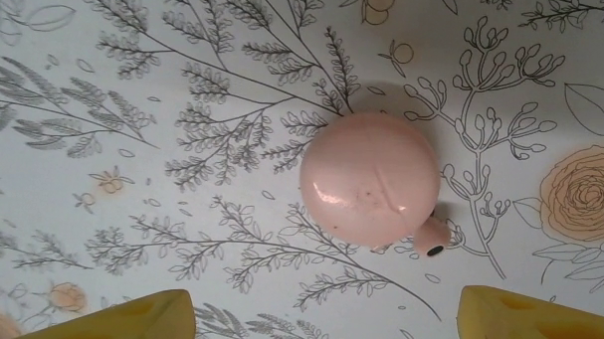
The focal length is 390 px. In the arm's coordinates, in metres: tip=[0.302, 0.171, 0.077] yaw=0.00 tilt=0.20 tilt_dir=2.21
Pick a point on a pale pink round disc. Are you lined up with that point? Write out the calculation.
Pale pink round disc: pixel (370, 178)
Going straight down, the gripper lands at: (339, 222)
Error right in the picture ≈ 0.010 m
Error up in the picture ≈ 0.017 m
Picture right, in the arm's axes = (cos(yaw), sin(yaw)) = (cos(0.00), sin(0.00)) = (1.000, 0.000)
Picture up, in the arm's axes = (-sin(yaw), cos(yaw)) = (0.000, 1.000)
Move = error right × picture right + error up × picture up = 0.010 × (1.000, 0.000) + 0.017 × (0.000, 1.000) = (0.010, 0.017) m
Goal = tip + move = (0.302, 0.171) + (0.010, 0.017) = (0.312, 0.188) m
Length of the move = √(0.010² + 0.017²) = 0.01972 m
Lined up (within 0.02 m)? 0.01972 < 0.02, so yes
